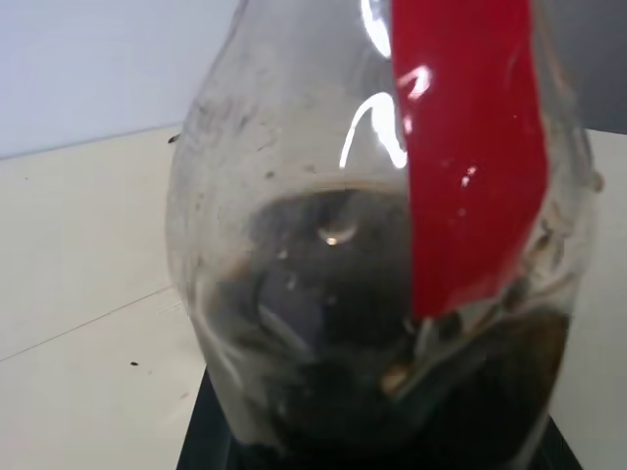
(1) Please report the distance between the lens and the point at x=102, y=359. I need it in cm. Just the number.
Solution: 18.6
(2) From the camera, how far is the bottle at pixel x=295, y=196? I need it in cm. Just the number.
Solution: 18.5
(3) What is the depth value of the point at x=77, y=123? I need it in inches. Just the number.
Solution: 19.6
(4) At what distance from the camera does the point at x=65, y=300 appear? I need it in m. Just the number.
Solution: 0.224
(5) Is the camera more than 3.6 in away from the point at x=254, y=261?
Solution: Yes
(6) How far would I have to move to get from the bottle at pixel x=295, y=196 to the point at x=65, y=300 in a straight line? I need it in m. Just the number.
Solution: 0.152
